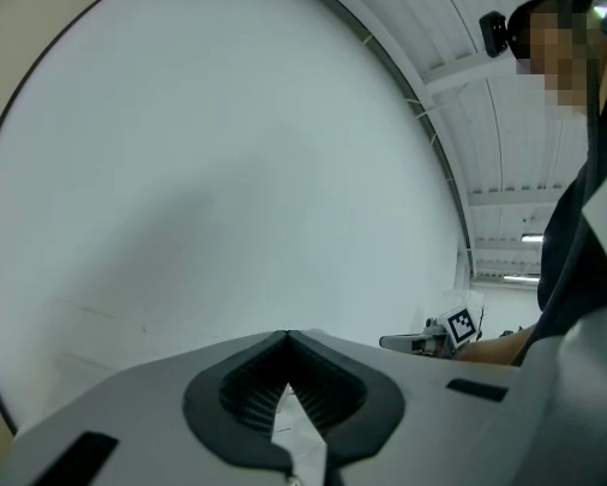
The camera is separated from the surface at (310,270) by 53.4 cm.
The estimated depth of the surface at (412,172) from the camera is 111.1 cm.
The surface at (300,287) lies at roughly 51.2 cm from the camera.
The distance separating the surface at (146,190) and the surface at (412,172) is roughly 139.1 cm.
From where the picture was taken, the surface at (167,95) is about 27.9 cm away.
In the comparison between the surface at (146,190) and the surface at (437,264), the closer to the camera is the surface at (146,190).
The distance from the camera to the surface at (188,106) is 31.4 cm.
